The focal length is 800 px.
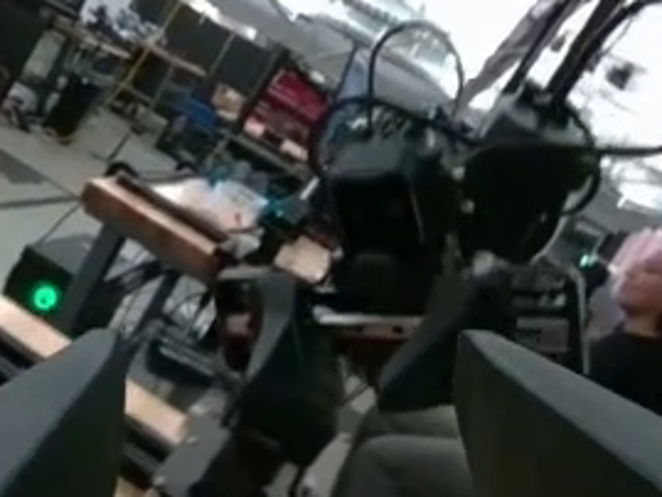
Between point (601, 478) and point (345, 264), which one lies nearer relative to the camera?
point (601, 478)

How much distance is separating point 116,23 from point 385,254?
5176 millimetres

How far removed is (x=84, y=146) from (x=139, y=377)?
10.340 ft

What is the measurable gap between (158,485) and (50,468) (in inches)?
24.81

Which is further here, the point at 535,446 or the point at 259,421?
the point at 259,421

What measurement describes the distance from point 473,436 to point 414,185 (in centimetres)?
28.8

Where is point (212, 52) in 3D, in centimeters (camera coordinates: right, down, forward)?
(-78.3, -128.4, 515.6)

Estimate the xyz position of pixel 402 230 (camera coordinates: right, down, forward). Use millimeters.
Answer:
(33, -9, 396)

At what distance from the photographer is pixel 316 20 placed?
5.073 m

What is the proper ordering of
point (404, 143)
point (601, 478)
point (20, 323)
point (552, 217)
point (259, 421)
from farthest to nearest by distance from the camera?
point (20, 323), point (259, 421), point (552, 217), point (404, 143), point (601, 478)

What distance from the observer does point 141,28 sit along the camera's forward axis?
5.151 metres

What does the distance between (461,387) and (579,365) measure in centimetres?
26.5

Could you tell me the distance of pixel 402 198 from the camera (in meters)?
0.387

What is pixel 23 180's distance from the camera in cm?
462.8

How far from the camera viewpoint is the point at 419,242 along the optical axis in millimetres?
397

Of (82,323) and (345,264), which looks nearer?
(345,264)

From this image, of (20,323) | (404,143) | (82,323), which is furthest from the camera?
(82,323)

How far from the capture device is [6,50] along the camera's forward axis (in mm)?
5066

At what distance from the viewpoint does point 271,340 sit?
0.368 m

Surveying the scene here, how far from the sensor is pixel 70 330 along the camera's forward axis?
1.887 meters

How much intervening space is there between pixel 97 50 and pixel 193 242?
391.1 centimetres

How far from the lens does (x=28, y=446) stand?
0.223 ft

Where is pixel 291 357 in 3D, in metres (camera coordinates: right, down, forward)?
(-0.020, 0.051, 0.378)
